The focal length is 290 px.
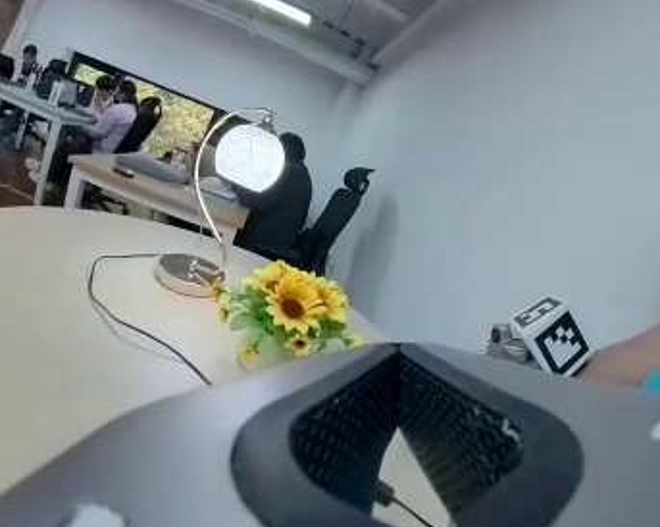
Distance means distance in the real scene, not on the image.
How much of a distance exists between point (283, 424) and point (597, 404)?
0.075 m

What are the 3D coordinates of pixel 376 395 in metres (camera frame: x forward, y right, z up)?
(0.095, 0.014, -0.044)

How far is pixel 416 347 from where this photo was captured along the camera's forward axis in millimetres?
103

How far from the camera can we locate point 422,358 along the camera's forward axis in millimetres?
96

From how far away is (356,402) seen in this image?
0.086 meters

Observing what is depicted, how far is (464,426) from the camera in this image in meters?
0.073

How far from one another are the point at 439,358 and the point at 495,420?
34 mm

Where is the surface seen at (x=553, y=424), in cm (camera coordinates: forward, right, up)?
(5.2, 4.8, -3.9)

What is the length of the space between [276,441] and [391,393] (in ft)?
0.185

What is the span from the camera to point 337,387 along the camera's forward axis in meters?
0.081

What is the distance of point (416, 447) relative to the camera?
0.100 meters

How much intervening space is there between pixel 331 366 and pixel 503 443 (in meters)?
0.055

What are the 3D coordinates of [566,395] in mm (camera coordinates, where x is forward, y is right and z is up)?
(60, 59, -38)

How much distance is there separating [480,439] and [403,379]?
0.126ft

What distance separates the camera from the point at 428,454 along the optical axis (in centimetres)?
9.3

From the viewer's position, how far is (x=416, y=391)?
0.096 m

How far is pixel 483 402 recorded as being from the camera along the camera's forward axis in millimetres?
66
